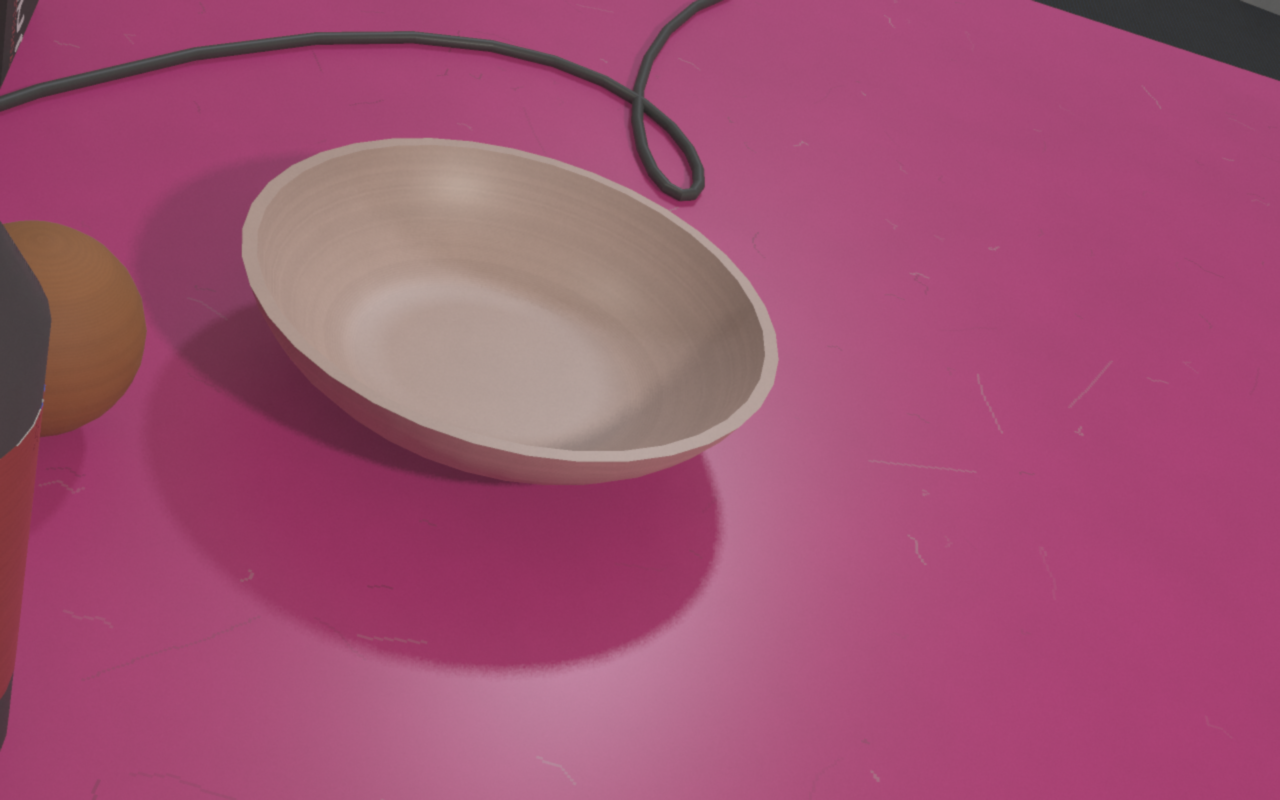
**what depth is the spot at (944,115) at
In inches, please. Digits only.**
22.4

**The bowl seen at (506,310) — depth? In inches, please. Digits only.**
15.6

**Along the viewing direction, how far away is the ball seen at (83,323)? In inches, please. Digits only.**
11.9

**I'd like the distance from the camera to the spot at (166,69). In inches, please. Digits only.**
17.6

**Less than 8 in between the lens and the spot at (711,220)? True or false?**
False.

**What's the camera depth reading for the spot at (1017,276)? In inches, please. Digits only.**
19.3

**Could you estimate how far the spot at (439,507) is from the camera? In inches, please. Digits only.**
13.4

